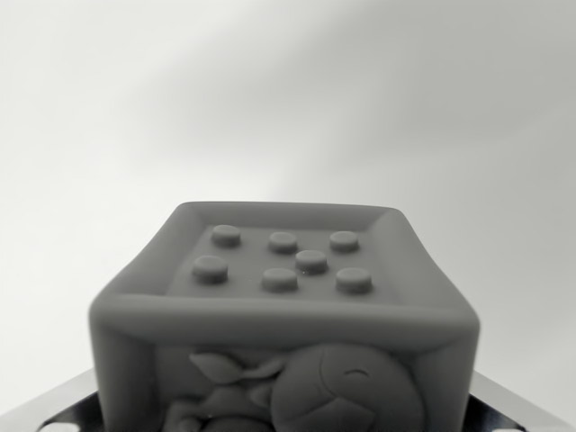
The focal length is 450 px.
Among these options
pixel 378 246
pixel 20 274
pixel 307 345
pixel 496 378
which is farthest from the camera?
pixel 496 378

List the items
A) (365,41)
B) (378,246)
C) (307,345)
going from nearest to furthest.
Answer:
(307,345) < (378,246) < (365,41)

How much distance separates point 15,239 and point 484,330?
0.259 meters

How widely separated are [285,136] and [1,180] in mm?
145

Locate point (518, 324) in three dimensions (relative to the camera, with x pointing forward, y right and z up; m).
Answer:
(0.257, 0.125, -0.060)

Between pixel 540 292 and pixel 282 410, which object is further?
pixel 540 292

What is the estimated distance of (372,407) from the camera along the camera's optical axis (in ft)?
0.236

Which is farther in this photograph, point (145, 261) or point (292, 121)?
point (292, 121)

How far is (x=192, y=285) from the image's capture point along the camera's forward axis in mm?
75

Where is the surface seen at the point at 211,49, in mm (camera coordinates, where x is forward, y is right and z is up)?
(214, -39, 78)

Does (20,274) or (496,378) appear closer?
(20,274)

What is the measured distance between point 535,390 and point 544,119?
0.157 metres

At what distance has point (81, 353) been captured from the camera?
26.1 centimetres

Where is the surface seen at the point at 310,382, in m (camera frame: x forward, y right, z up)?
(0.070, 0.002, -0.025)

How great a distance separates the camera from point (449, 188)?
0.768ft

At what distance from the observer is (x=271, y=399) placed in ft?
0.236

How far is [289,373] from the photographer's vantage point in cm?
7.1

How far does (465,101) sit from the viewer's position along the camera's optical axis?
221 millimetres

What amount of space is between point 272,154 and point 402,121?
0.066 metres

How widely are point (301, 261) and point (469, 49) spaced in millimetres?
177

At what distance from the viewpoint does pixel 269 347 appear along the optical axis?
0.070m

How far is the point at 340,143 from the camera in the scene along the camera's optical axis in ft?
0.745

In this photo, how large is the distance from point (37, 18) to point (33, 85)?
3.0cm
